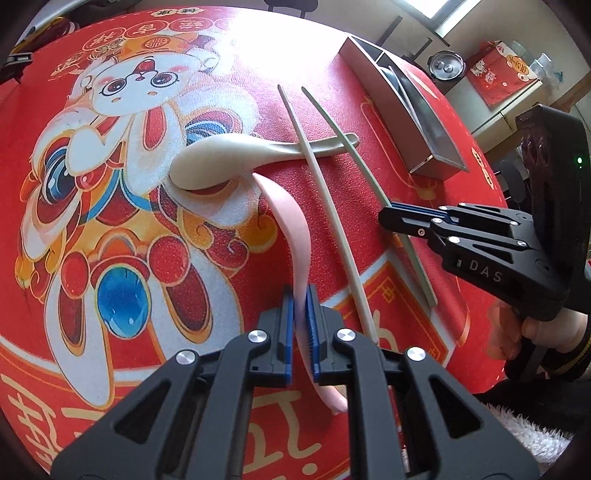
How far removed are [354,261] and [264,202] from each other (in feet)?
0.24

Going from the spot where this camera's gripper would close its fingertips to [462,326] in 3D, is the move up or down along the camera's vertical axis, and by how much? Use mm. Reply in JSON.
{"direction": "down", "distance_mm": 61}

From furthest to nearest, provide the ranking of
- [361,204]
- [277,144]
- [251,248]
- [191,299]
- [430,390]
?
[361,204]
[277,144]
[251,248]
[191,299]
[430,390]

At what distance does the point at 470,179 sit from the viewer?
0.31 metres

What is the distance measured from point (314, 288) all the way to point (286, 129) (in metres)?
0.13

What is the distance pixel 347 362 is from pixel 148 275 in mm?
106

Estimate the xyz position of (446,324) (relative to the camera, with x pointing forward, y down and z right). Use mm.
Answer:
(173, 84, 145)

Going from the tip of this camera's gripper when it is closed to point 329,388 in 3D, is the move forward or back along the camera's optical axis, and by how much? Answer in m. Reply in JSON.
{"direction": "back", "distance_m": 0.020}

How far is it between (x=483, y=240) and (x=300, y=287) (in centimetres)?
11.2

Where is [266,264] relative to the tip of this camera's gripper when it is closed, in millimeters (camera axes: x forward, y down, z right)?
(1, -19, -17)

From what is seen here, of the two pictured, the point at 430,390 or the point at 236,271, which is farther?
the point at 236,271

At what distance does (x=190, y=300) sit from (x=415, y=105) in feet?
1.23

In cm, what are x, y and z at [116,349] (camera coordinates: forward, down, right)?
(8.3, 6.0, -9.6)

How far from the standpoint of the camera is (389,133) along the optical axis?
0.775 ft

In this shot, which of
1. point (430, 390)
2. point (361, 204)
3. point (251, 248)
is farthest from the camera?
point (361, 204)

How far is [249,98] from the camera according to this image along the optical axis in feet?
0.57

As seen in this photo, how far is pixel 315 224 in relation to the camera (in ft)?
0.50

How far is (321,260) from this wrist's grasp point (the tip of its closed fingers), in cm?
3.1

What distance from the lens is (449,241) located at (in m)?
0.10

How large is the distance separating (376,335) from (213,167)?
149 mm

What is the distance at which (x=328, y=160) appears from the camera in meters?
0.18

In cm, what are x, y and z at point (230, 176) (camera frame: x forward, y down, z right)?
(13.3, -3.8, -4.0)

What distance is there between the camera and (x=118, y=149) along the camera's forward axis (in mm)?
116

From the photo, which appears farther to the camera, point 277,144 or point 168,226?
point 277,144

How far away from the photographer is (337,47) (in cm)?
30.7

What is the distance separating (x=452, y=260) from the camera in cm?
10.5
